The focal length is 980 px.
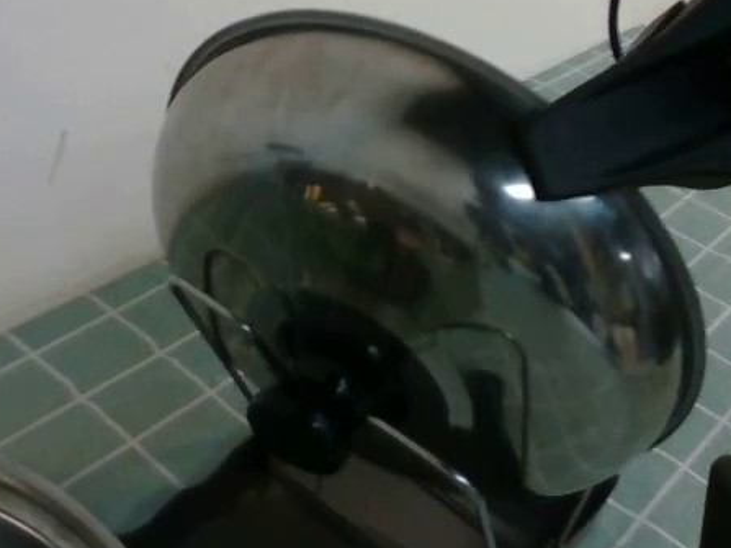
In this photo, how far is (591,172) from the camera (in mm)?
286

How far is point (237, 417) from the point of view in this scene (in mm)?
528

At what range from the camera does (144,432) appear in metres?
0.51

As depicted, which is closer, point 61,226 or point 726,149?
point 726,149

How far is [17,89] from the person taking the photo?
1.545 ft

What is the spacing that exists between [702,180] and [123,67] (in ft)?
1.05

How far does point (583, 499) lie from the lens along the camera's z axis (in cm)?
48.6

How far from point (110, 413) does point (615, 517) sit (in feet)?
0.87

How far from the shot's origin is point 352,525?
47.8cm

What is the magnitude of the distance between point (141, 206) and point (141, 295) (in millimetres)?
57

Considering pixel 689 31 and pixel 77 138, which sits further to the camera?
pixel 77 138

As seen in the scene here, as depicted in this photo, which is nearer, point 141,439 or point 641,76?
point 641,76

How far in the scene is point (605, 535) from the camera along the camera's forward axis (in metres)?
0.49

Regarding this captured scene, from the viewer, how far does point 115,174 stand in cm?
54.4

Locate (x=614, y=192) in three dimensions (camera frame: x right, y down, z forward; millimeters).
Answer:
(75, -25, 296)

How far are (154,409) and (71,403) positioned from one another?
43 millimetres

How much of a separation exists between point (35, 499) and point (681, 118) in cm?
22.5

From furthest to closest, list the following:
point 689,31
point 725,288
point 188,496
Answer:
1. point 725,288
2. point 188,496
3. point 689,31

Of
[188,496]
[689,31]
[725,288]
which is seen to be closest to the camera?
[689,31]

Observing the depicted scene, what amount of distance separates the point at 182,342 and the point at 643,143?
1.152 ft

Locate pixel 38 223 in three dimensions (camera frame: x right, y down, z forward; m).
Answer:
(-0.170, -0.026, 0.524)

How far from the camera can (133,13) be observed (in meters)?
0.49

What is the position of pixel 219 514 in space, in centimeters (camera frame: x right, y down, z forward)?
(-7.0, 11.5, 47.6)
